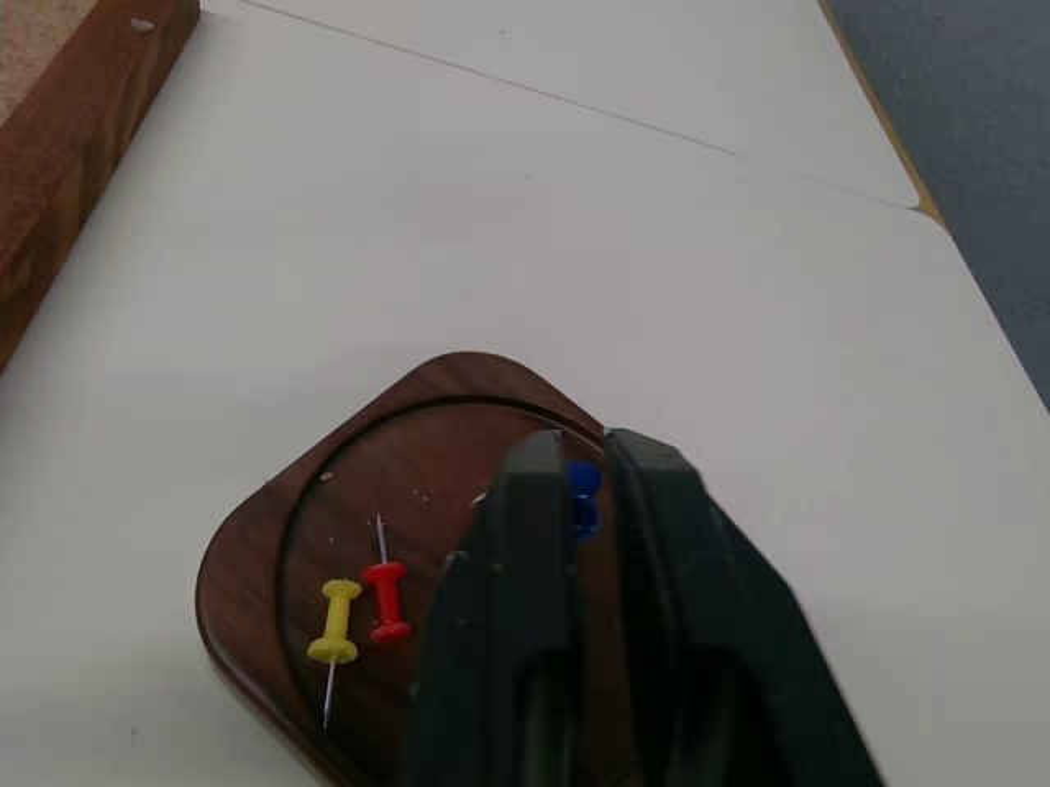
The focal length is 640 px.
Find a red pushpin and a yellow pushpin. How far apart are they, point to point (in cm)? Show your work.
Red pushpin: pixel (386, 595), depth ≈ 12.0 cm
Yellow pushpin: pixel (335, 615), depth ≈ 11.4 cm
Offset in the image plane ≈ 0.8 cm
Depth offset = 12.0 - 11.4 = 0.6 cm
Straight-line distance = sqrt(offset in the image plane^2 + depth offset^2) = sqrt(0.8^2 + 0.6^2) = 1.0 cm
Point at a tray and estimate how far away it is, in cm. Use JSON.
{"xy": [263, 574], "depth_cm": 11.5}
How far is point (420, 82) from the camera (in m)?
0.245
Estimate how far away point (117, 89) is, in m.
0.173
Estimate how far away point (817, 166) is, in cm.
30.8
